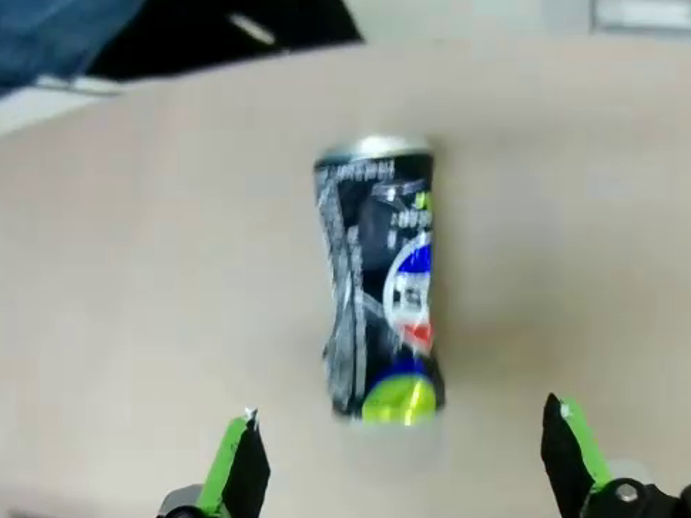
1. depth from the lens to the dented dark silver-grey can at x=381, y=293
About 201 mm.
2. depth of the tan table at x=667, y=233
About 217 mm.
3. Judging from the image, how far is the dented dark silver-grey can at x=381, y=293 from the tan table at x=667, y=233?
About 138 mm.
